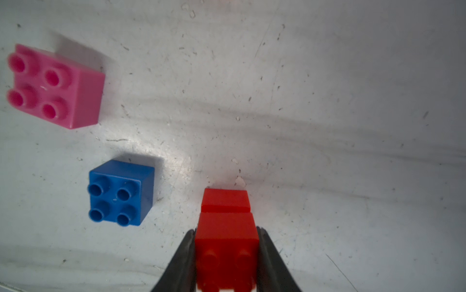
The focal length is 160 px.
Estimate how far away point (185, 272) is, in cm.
6.4
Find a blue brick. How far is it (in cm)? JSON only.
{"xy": [121, 191], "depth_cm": 9.7}
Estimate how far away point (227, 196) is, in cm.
10.9
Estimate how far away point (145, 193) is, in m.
0.105
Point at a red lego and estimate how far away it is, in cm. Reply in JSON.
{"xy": [225, 199], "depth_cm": 10.5}
